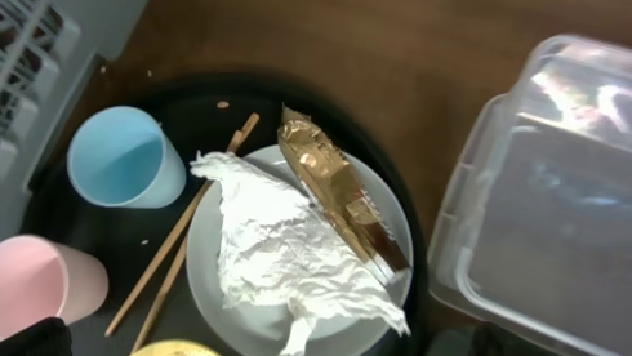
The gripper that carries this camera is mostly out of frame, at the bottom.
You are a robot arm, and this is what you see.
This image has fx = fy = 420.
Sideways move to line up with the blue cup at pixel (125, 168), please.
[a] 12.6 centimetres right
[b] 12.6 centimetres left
[b]
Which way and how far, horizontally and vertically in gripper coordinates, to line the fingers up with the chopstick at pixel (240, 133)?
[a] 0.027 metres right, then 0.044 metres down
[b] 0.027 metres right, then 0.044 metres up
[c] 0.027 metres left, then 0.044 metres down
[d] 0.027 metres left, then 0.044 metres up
[c]
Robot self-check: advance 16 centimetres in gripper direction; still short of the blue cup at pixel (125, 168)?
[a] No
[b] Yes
[b]
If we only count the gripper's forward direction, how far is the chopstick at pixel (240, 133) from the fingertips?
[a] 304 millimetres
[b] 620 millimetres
[a]
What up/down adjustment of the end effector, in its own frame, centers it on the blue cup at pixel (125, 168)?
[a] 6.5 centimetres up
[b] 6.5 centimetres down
[b]
